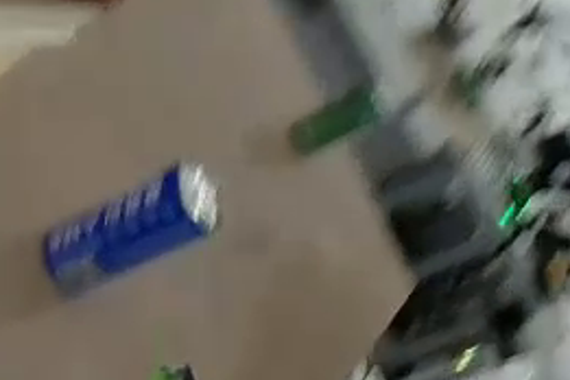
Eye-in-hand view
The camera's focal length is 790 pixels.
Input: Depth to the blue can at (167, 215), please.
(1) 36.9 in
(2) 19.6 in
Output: (2) 19.6 in
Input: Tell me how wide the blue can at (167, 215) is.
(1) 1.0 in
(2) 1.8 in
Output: (2) 1.8 in
